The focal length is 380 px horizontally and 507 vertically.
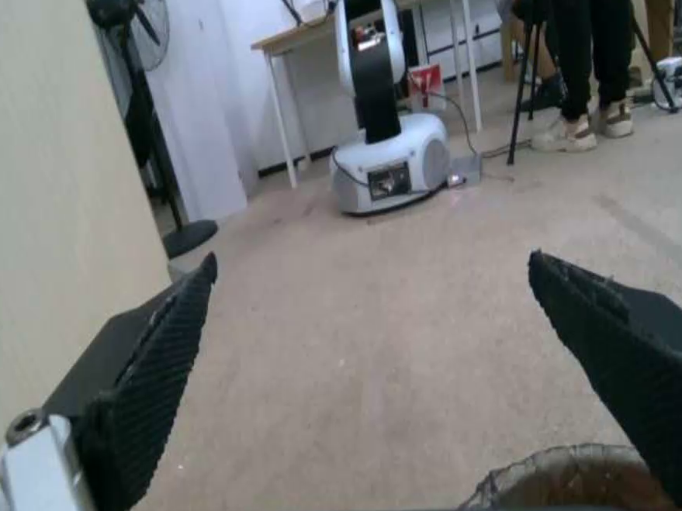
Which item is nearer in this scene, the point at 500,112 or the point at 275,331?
the point at 275,331

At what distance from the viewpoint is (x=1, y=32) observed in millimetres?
963

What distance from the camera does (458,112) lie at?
2.863 meters

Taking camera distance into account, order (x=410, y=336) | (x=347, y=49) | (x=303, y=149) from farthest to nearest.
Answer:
(x=303, y=149) > (x=347, y=49) > (x=410, y=336)

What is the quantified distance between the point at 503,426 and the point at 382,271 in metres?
0.627

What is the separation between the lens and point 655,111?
1745mm

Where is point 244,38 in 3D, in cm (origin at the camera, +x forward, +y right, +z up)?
(265.0, -67.9, 115.2)

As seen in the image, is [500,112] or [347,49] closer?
[347,49]

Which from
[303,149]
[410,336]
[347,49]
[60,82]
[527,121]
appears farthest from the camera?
[303,149]

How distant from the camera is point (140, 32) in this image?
6.547ft

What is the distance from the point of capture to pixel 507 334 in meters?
0.854

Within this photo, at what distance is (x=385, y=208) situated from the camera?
1.688m

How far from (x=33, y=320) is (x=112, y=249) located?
1.144ft

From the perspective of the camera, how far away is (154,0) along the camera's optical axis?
2.006m

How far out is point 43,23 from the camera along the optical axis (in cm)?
109.8

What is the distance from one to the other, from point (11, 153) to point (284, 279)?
83.4 cm

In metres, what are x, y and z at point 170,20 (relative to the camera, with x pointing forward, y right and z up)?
(2.112, -0.967, 1.000)

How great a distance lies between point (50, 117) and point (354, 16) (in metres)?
1.192

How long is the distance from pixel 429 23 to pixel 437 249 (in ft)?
9.095

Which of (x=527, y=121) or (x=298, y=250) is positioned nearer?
(x=298, y=250)

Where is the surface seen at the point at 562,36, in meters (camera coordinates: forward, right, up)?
(1.553, 0.916, 0.682)

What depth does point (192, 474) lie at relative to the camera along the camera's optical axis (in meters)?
0.768

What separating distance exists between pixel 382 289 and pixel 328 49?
1.843 meters
